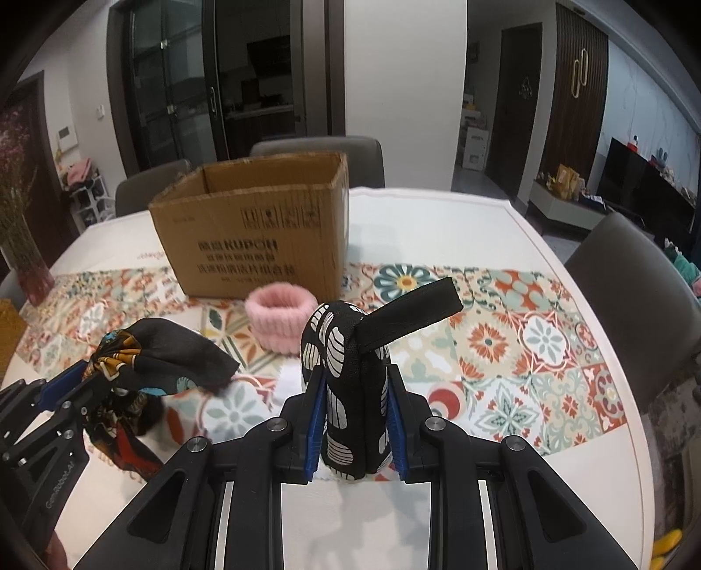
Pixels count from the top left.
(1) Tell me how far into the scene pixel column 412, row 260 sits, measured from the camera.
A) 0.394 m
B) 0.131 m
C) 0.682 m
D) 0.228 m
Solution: A)
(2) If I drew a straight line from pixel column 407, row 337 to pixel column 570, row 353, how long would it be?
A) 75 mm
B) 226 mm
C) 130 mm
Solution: B)
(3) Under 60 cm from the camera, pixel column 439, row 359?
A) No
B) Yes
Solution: B)
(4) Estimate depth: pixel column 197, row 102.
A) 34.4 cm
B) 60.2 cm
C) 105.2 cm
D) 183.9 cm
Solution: C)
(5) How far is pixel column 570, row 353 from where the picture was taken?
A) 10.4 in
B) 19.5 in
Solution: A)
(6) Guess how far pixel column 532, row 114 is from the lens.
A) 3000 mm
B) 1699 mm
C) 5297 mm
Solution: B)
